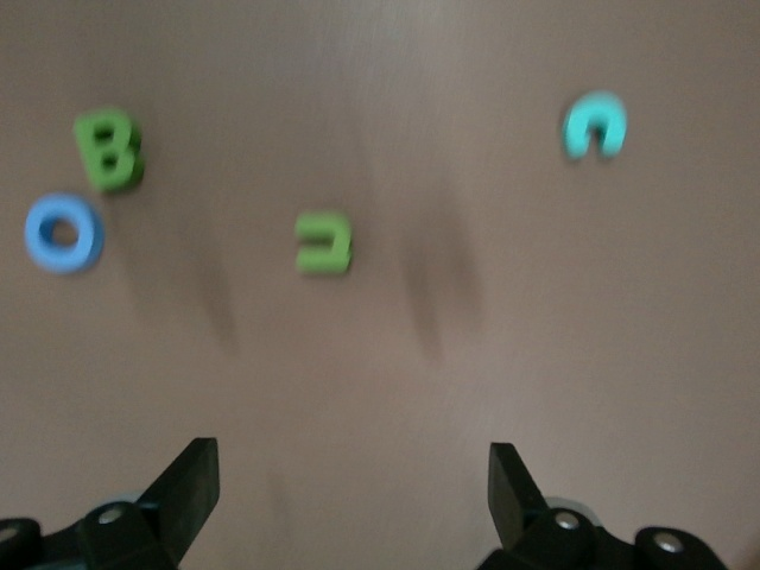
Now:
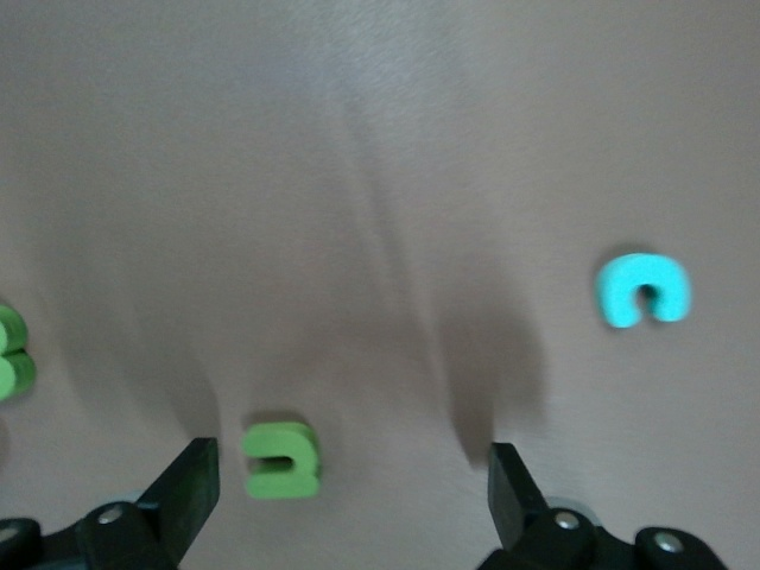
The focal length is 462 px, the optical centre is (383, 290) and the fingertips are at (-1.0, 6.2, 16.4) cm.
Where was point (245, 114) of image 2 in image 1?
out of view
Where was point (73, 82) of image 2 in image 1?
out of view
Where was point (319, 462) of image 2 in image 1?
[351, 242]
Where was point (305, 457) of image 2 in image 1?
[341, 238]
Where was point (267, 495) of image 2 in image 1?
[311, 267]
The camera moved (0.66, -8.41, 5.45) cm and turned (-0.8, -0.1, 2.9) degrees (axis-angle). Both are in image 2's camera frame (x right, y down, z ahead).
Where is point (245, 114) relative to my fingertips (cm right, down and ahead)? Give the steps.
In image 1: out of view, so can't triangulate
Estimated depth ≈ 14.6 cm
Right of the camera = (x − centre x) × depth / focal length = (245 − 383) × 14.6 / 462 = -4.4 cm
Down from the camera = (y − centre y) × depth / focal length = (114 − 290) × 14.6 / 462 = -5.6 cm
From the fingertips = (right, down, depth) − fingertips = (-4.4, -5.6, 14.6) − (-1.0, 6.2, 16.4) = (-3.4, -11.8, -1.8) cm
Between the fingers? no
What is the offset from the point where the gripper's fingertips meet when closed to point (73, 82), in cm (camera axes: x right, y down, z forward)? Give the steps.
In image 1: out of view, so can't triangulate
Estimated depth ≈ 14.6 cm
Right of the camera = (x − centre x) × depth / focal length = (73 − 383) × 14.6 / 462 = -9.8 cm
Down from the camera = (y − centre y) × depth / focal length = (82 − 290) × 14.6 / 462 = -6.6 cm
From the fingertips = (right, down, depth) − fingertips = (-9.8, -6.6, 14.6) − (-1.0, 6.2, 16.4) = (-8.8, -12.8, -1.8) cm
Between the fingers? no
